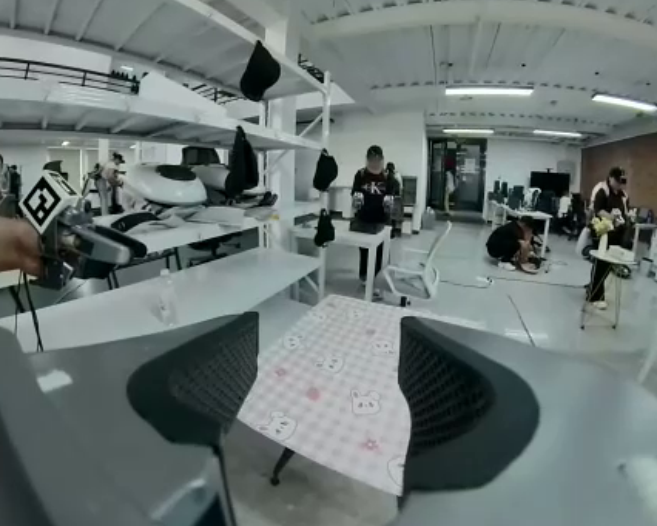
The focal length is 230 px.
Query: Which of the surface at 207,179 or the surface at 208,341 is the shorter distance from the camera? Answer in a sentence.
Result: Measured from the camera, the closer of the surface at 207,179 and the surface at 208,341 is the surface at 208,341.
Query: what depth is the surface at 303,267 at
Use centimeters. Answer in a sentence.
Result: Measured from the camera, the surface at 303,267 is 158 cm away.
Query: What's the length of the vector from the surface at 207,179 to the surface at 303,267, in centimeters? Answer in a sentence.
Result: As the crow flies, the surface at 207,179 to the surface at 303,267 is 82 cm.
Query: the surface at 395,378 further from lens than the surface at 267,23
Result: No.
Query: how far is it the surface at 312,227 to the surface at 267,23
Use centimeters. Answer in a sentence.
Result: The surface at 312,227 and the surface at 267,23 sit about 185 cm from each other.
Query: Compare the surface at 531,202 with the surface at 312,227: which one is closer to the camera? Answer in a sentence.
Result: In this photo, of the surface at 531,202 and the surface at 312,227, the one closer to the camera is the surface at 312,227.
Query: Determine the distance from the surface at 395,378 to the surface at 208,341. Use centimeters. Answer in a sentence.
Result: As the crow flies, the surface at 395,378 to the surface at 208,341 is 72 cm.
